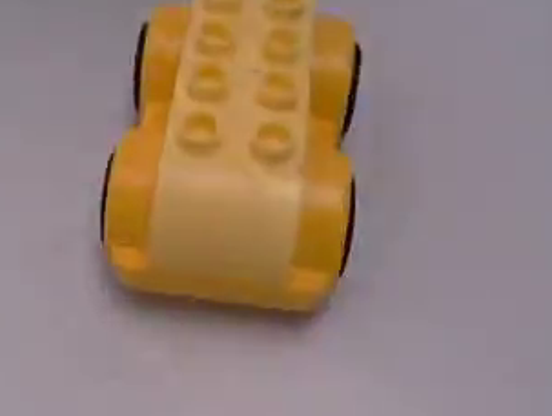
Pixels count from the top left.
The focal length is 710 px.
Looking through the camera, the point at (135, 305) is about 0.177 m away.
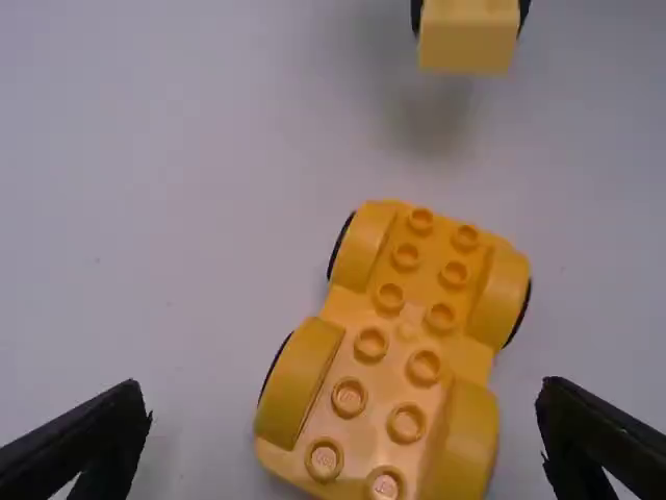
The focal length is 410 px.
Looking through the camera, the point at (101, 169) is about 0.175 m away.
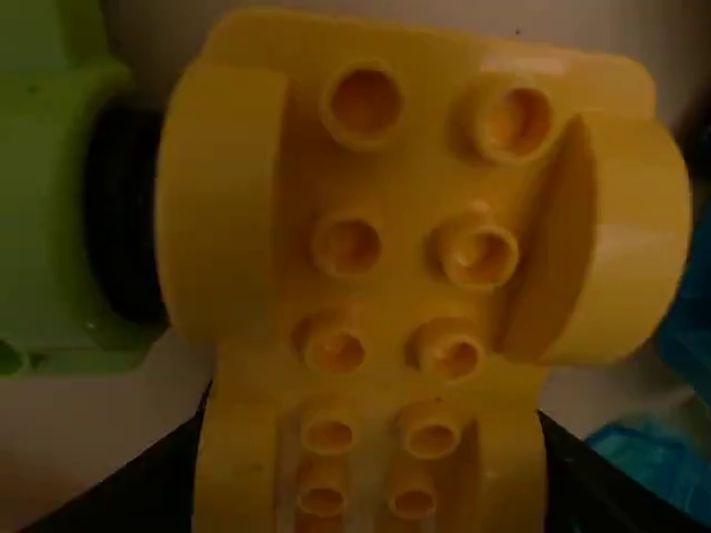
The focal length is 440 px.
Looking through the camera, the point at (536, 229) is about 0.056 m away.
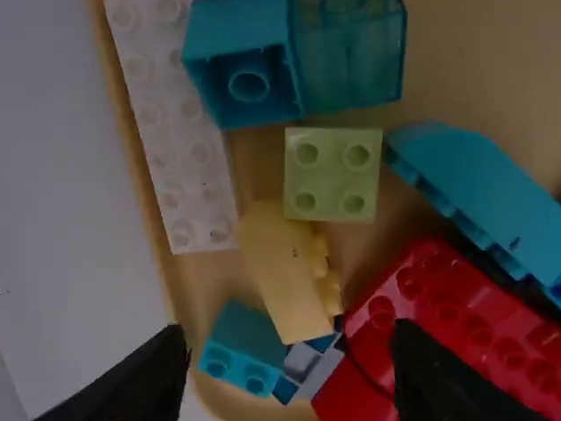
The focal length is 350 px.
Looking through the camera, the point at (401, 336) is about 0.087 m away.
